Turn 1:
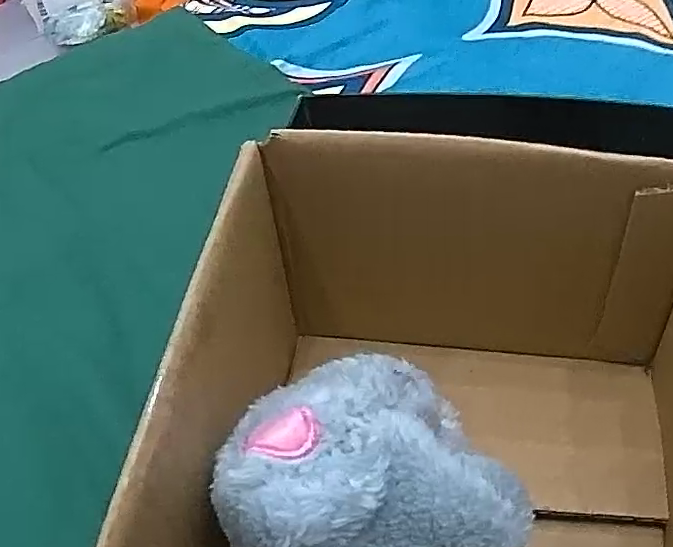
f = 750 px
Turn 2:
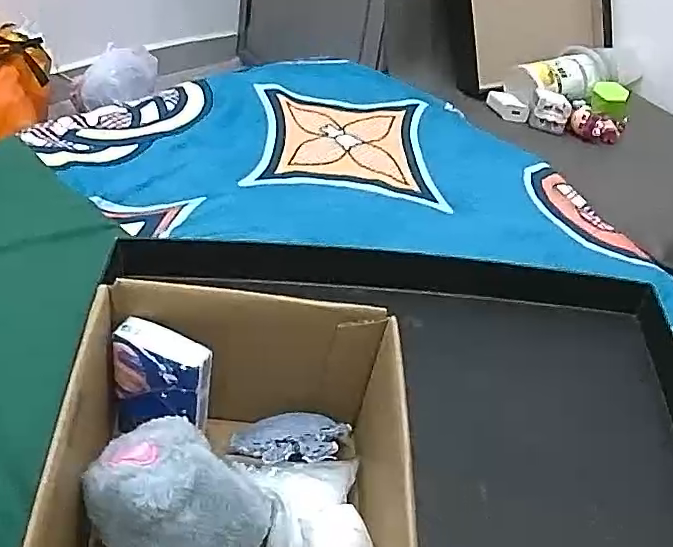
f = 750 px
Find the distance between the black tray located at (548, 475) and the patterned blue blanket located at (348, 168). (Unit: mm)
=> 348 millimetres
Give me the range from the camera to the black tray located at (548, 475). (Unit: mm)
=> 439 millimetres
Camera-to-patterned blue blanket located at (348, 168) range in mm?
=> 682 millimetres
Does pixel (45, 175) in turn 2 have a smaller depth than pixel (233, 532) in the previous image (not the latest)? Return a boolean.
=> false
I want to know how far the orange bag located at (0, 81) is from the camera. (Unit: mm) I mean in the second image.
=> 1334 millimetres
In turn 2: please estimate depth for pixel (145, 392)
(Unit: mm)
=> 374 millimetres
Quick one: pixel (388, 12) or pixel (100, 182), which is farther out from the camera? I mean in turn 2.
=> pixel (388, 12)
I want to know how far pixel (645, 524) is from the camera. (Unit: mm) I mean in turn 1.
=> 228 millimetres
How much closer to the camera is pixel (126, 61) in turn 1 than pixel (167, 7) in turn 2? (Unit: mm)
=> 1203 millimetres
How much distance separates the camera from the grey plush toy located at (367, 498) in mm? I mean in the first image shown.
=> 160 millimetres
